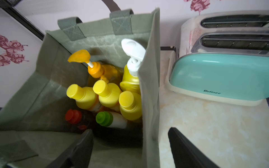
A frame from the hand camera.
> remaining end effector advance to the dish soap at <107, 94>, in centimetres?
10.7 centimetres
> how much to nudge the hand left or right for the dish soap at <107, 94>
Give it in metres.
0.052 metres left
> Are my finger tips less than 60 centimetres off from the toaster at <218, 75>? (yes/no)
yes
